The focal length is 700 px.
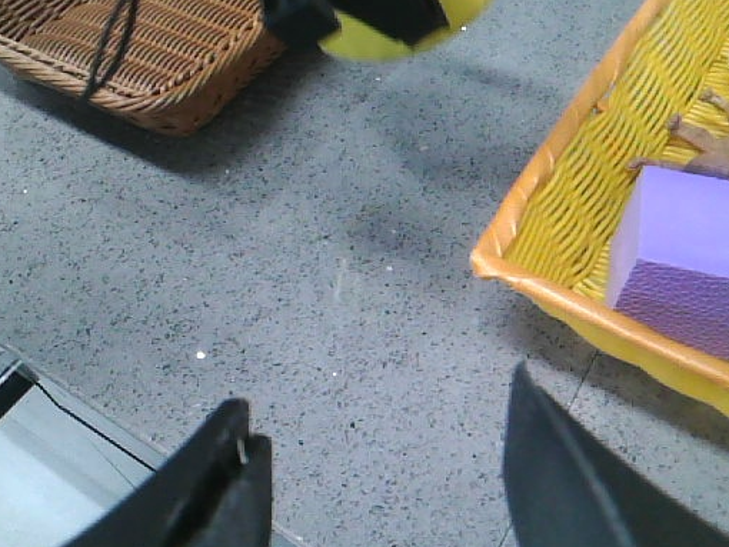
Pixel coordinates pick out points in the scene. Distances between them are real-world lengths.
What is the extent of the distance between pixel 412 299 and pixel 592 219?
0.104 metres

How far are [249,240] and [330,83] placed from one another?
14.9cm

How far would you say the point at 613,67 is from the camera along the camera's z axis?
398 mm

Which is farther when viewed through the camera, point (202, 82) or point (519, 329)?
point (202, 82)

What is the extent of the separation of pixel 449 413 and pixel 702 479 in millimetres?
115

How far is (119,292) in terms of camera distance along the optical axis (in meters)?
0.403

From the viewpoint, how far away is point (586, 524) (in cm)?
7.7

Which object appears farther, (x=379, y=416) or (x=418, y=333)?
(x=418, y=333)

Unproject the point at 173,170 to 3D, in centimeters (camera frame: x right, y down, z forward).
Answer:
(-12.4, -6.7, 45.8)

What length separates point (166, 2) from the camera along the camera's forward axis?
554mm

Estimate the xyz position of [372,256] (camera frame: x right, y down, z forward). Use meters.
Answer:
(0.005, -0.010, 0.406)

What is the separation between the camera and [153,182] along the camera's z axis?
1.487 ft

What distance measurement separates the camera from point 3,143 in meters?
0.485

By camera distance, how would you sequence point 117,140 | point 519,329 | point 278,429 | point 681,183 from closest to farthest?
point 681,183
point 278,429
point 519,329
point 117,140

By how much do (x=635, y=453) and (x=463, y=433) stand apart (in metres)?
0.078

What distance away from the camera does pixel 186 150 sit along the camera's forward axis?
468 millimetres

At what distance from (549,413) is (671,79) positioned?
1.303 ft

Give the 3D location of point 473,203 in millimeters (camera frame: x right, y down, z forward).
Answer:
(66, -42, 424)

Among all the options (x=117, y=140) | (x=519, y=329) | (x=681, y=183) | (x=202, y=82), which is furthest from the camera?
(x=117, y=140)

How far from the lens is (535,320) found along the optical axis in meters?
0.373

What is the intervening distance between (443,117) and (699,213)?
203mm

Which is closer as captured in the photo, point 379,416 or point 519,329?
point 379,416

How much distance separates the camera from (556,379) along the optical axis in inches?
13.88
